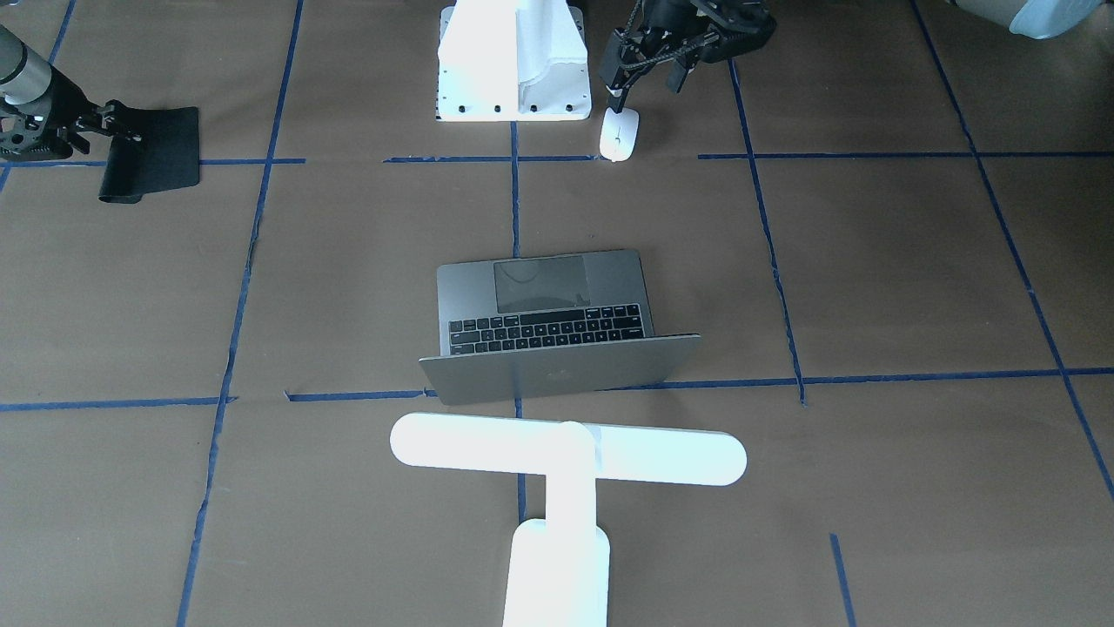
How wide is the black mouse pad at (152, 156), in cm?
14.2
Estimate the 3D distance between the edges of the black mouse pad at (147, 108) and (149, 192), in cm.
16.2
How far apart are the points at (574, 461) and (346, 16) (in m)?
1.02
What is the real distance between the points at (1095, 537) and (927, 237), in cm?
46.8
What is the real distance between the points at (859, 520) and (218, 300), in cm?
94.0
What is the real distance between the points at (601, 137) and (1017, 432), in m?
0.75
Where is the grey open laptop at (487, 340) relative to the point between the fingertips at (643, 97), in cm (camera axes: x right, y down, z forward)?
-20.4, 29.8, 12.2
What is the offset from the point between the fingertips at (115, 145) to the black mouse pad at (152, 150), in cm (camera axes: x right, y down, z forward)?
4.5, 0.1, 2.1
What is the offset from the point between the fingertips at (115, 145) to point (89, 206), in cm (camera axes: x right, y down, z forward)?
-2.3, 10.1, -2.4
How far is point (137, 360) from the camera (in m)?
0.82
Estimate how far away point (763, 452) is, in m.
0.81
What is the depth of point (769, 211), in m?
0.97
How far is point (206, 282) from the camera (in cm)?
88.3
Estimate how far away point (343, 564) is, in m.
0.74
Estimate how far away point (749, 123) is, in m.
1.06
